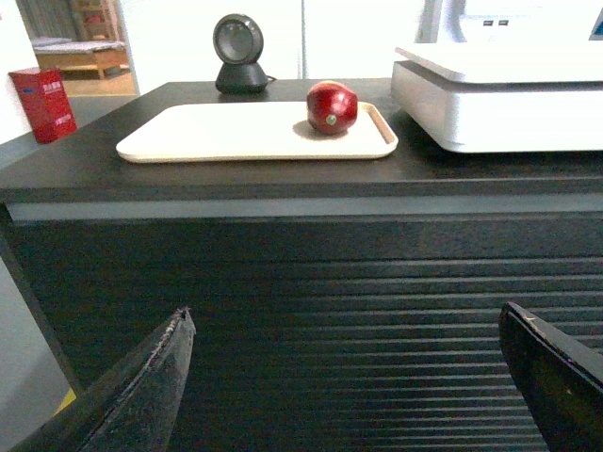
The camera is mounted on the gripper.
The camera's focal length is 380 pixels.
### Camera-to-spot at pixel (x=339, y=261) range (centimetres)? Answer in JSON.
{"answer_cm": 37.9}

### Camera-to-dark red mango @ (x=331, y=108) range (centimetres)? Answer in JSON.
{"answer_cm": 42.5}

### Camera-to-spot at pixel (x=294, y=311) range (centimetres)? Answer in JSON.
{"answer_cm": 40.6}

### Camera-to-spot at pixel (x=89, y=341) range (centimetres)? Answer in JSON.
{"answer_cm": 43.1}

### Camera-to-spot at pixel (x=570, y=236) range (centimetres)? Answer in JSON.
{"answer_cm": 36.6}

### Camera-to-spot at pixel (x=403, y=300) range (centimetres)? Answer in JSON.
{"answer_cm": 40.0}

